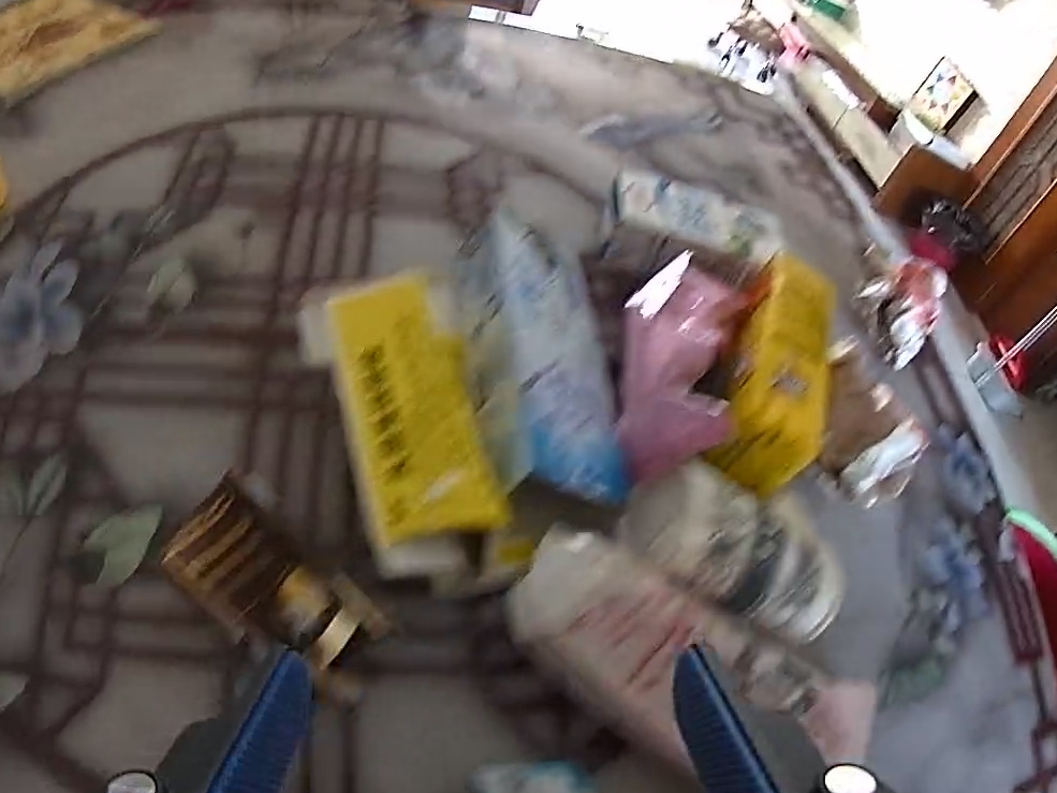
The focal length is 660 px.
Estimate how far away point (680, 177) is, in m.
0.442
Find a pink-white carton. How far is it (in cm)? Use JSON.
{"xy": [629, 648], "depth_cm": 19.5}
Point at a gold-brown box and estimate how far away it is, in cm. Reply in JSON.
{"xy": [264, 573], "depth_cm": 21.6}
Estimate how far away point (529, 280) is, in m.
0.273
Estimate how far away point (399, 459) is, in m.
0.217
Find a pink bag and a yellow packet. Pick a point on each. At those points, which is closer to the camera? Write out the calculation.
Pink bag: pixel (666, 369), depth ≈ 25.2 cm
Yellow packet: pixel (409, 412), depth ≈ 22.6 cm
Compare the depths: 22.6 < 25.2
Closer to the camera: yellow packet
